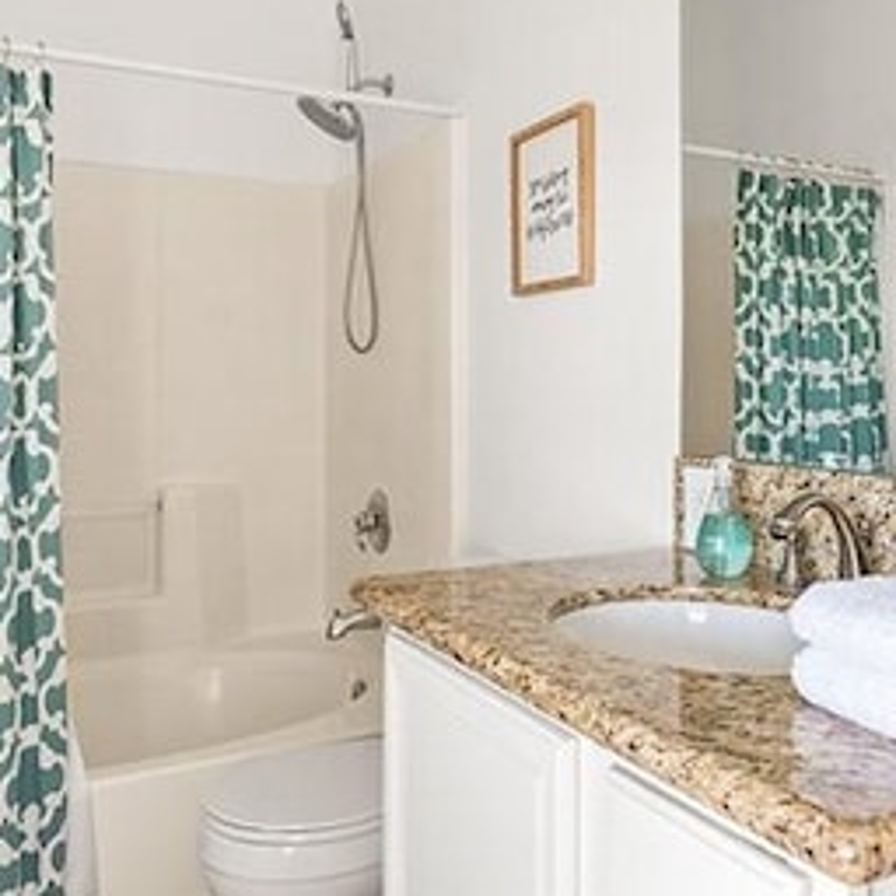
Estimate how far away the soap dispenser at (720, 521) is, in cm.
144.0
